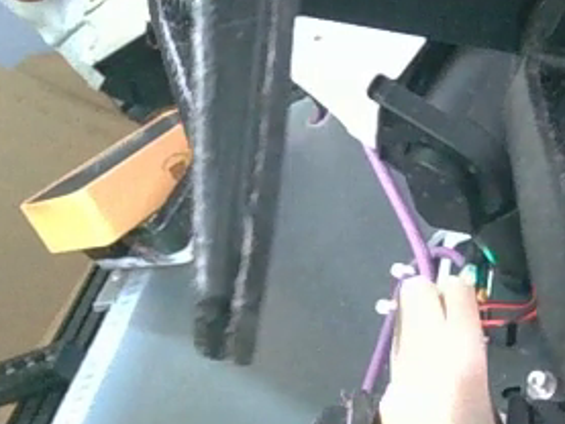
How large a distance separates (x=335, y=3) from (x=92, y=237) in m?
0.61

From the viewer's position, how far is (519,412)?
8.3 centimetres

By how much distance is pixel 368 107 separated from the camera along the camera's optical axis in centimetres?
36.2

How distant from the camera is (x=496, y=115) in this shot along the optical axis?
13.47 inches

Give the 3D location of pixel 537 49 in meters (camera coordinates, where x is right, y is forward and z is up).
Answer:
(0.040, 0.122, 0.026)

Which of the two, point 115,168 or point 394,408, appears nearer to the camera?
point 394,408

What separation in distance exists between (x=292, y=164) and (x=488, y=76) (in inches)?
15.71

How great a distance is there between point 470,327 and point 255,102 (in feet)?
0.12

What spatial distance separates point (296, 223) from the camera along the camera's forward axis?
2.162 ft

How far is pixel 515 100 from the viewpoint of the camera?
0.402ft

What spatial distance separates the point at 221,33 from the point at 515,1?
73mm

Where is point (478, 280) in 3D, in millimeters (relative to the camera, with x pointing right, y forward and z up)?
(113, 452, -40)

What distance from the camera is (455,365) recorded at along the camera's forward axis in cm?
8.5

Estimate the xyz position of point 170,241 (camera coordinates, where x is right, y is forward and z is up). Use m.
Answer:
(-0.095, 0.726, -0.025)

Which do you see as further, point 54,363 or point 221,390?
point 54,363

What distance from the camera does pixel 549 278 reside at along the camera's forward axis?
0.306 feet

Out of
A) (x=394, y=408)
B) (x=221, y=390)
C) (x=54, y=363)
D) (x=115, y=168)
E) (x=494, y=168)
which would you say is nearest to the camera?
(x=394, y=408)

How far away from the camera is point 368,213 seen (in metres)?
0.60

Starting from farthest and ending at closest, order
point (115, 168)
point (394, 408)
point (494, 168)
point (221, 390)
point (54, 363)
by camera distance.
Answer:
point (54, 363) > point (115, 168) > point (221, 390) > point (494, 168) > point (394, 408)

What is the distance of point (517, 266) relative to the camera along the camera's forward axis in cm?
40.5

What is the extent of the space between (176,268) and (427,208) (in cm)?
40.4

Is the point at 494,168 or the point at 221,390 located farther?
the point at 221,390

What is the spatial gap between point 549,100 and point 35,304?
77.21 inches
